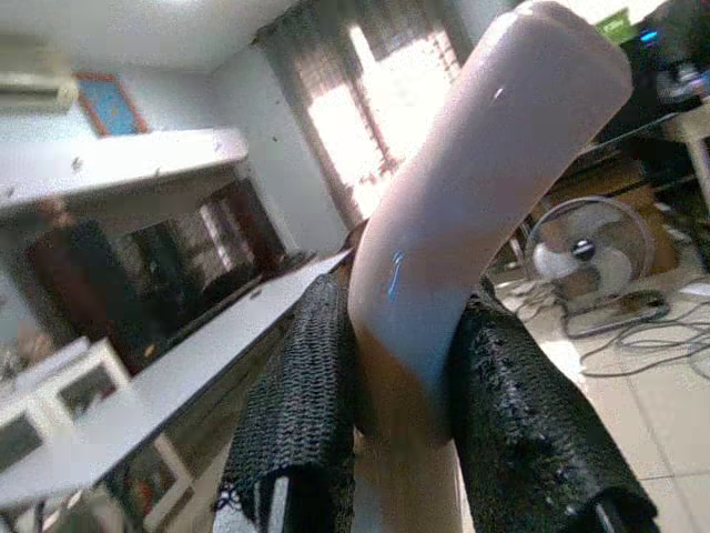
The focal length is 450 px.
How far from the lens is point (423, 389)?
0.075 meters

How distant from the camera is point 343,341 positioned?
71mm

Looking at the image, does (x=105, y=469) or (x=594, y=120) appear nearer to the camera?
(x=594, y=120)

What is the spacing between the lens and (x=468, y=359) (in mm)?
68

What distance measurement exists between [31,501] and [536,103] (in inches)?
50.36

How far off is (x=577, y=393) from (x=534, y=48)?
0.159 ft

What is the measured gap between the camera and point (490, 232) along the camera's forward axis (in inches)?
2.75

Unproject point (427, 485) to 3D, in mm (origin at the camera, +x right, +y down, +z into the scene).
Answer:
(14, 42, 84)

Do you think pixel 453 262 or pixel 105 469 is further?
pixel 105 469

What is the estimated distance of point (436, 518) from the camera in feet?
0.288

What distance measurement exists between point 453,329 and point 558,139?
1.31 inches

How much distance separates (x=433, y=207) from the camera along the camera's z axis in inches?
2.67

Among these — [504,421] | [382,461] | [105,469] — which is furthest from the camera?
[105,469]

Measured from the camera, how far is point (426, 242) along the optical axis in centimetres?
6.9

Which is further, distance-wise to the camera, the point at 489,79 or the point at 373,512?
the point at 373,512

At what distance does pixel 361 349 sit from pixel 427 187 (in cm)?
2.8

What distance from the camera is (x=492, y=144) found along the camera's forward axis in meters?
0.066

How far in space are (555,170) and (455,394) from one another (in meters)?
0.039

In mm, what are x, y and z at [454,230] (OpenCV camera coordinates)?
(15, -5, 68)

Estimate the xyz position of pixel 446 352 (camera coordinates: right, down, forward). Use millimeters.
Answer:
(15, 15, 73)

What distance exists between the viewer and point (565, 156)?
7.0 centimetres

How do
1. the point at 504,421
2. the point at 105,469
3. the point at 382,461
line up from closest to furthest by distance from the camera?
the point at 504,421 < the point at 382,461 < the point at 105,469
